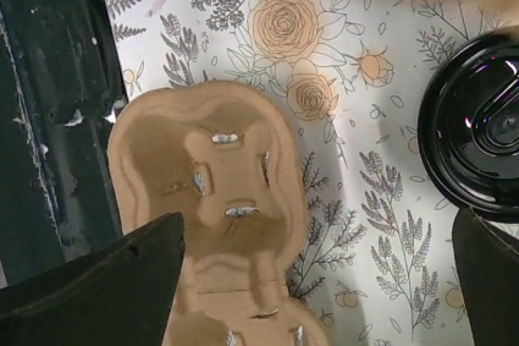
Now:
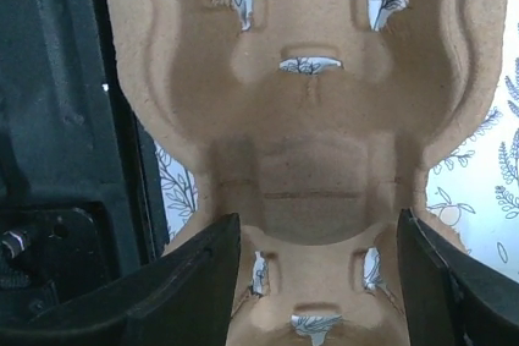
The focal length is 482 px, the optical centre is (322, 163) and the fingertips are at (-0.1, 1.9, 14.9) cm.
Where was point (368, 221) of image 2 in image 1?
[257, 305]
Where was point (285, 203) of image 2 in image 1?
[208, 296]
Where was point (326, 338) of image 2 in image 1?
out of view
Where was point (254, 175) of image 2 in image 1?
[192, 281]
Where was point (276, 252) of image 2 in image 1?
[241, 331]
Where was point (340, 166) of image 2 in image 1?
[234, 273]
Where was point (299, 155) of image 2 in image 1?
[212, 268]
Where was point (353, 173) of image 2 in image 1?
[242, 276]
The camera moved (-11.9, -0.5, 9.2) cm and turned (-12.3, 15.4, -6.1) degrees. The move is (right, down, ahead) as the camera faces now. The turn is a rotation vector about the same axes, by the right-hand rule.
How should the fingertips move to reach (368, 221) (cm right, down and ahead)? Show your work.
In image 1: (257, 305)
Lens distortion: small
With the camera's turn undone = (257, 305) rotated by (12.3, -15.4, 6.1) degrees = (112, 189)
Parallax in x = 112 - 368 = -256 px
Pixels from centre = 112 - 322 = -210 px
Depth = (focal length * move right - pixels from centre * move ahead) / parallax = (482 * (-11.9) - (-210) * 9.2) / (-256) = (-5735.8 - (-1932)) / (-256) = -3803.8 / (-256) = 14.9 cm
Right of the camera = (x - centre x) * depth / focal length = (368 - 322) * 14.9 / 482 = 1.4 cm
Down from the camera = (y - centre y) * depth / focal length = (221 - 163) * 14.9 / 482 = 1.8 cm
From the fingertips = (right, down, depth) - fingertips = (1.4, 1.8, 14.9) - (-0.1, 1.9, 14.9) = (1.5, -0.1, 0.0) cm
Between the fingers? yes
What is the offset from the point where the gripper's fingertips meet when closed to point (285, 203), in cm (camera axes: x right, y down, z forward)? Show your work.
In image 1: (208, 296)
Lens distortion: small
With the camera's turn undone = (208, 296) rotated by (12.3, -15.4, 6.1) degrees = (55, 176)
Parallax in x = 55 - 285 = -230 px
Pixels from centre = 55 - 322 = -267 px
Depth = (focal length * move right - pixels from centre * move ahead) / parallax = (482 * (-11.9) - (-267) * 9.2) / (-230) = (-5735.8 - (-2456.4)) / (-230) = -3279.4 / (-230) = 14.3 cm
Right of the camera = (x - centre x) * depth / focal length = (285 - 322) * 14.3 / 482 = -1.1 cm
Down from the camera = (y - centre y) * depth / focal length = (203 - 163) * 14.3 / 482 = 1.2 cm
From the fingertips = (right, down, depth) - fingertips = (-1.1, 1.2, 14.3) - (-0.1, 1.9, 14.9) = (-1.0, -0.7, -0.6) cm
Between the fingers? yes
